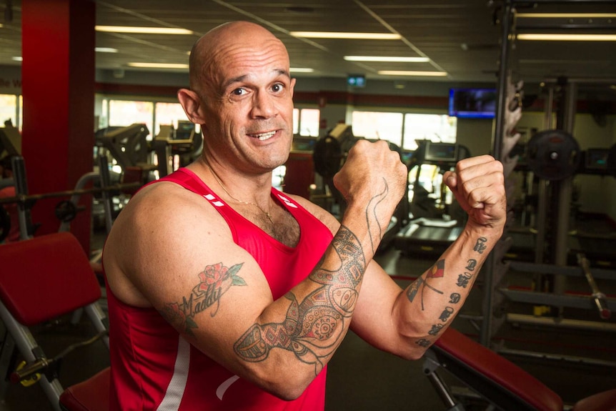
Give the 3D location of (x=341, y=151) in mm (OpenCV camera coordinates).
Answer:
(384, -606, 6750)

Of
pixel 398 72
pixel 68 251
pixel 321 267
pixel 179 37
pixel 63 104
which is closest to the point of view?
pixel 321 267

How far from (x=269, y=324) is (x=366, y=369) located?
8.75 feet

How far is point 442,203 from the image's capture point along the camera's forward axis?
907 cm

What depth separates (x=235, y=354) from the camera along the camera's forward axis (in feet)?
2.99

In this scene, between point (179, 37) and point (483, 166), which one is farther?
point (179, 37)

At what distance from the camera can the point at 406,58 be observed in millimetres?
8672

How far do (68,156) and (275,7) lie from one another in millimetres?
2217

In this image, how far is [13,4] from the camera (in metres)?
5.81

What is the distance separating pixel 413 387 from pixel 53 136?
143 inches

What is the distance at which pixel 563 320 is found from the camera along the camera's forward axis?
3.35 metres

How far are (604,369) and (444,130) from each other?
9.31 m

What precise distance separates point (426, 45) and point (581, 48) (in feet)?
6.17

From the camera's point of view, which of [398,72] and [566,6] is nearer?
[566,6]

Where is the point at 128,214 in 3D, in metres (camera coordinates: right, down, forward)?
(-0.30, 0.01, 1.01)

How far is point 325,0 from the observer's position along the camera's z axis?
499 centimetres

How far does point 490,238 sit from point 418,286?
0.59 feet

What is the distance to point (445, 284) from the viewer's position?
1.22 meters

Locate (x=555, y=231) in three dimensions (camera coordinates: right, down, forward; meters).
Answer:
(1.82, 0.19, 4.39)

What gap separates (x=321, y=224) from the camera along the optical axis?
128 centimetres

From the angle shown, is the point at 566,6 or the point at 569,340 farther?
the point at 566,6

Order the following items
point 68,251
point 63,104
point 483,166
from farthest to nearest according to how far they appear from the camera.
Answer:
1. point 63,104
2. point 68,251
3. point 483,166

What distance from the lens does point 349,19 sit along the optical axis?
582 cm
